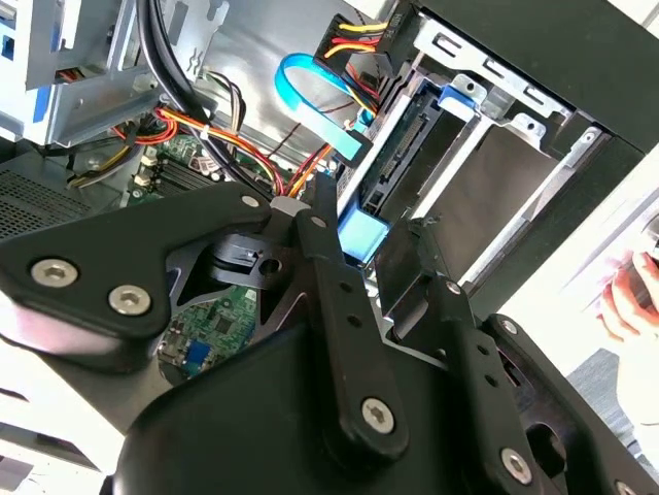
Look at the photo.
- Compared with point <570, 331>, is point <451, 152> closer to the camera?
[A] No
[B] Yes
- B
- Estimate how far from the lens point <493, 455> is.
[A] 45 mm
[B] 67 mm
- B
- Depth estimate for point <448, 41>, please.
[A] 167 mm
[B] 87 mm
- A
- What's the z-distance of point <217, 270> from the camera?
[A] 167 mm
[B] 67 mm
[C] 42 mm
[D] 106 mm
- D
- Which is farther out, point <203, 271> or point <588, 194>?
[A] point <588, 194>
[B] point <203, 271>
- A
